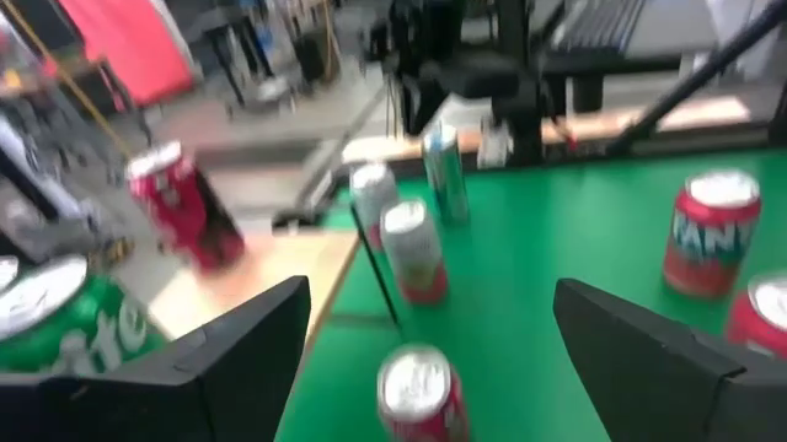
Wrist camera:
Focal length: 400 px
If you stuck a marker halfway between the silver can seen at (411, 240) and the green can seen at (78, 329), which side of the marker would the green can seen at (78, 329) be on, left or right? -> left
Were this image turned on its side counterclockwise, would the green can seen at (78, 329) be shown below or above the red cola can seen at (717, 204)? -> below
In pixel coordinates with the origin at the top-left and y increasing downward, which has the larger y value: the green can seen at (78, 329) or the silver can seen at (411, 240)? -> the green can
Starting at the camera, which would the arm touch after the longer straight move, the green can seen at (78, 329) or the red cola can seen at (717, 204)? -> the red cola can
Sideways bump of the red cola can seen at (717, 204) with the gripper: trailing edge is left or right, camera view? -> left
